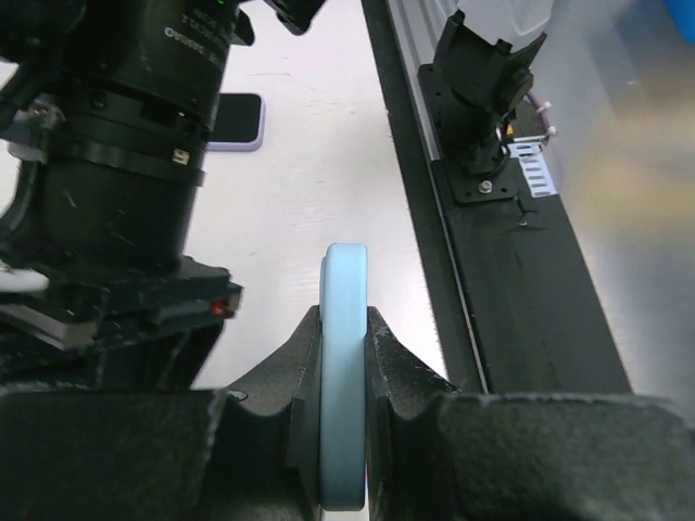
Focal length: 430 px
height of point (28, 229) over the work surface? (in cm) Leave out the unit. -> 28.0
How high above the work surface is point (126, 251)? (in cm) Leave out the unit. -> 27.3
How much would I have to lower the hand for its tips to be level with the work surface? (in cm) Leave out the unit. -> 25.1
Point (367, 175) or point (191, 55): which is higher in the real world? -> point (191, 55)
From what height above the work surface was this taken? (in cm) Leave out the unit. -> 39.6
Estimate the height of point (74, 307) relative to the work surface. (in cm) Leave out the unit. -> 28.6
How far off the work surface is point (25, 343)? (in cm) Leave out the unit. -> 28.1
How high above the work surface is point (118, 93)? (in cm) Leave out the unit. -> 29.5
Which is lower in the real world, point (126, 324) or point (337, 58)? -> point (337, 58)
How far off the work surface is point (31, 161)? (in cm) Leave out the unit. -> 28.6
